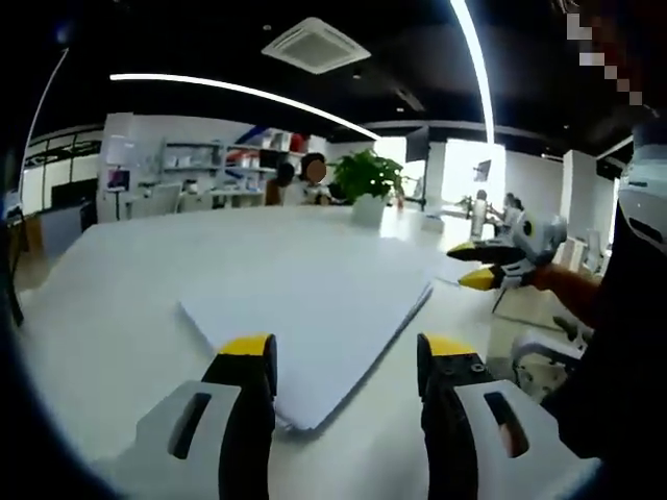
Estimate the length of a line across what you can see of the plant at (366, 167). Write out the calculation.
Actual span ≈ 19.2 cm
Opposite edges: (364, 151), (372, 195)
Span in the image = √((372 − 364)² + (195 − 151)²) = 45 px
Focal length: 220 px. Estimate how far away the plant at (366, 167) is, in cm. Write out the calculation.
Distance = focal length × actual span ÷ span in the image = 220 × 19.2 ÷ 45 = 93.9 cm
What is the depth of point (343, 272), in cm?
35.7
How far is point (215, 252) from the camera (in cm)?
39.8
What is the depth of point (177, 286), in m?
0.25
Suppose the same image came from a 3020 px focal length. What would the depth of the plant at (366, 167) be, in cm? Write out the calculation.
Distance = focal length × actual span ÷ span in the image = 3020 × 19.2 ÷ 45 = 1288.5 cm
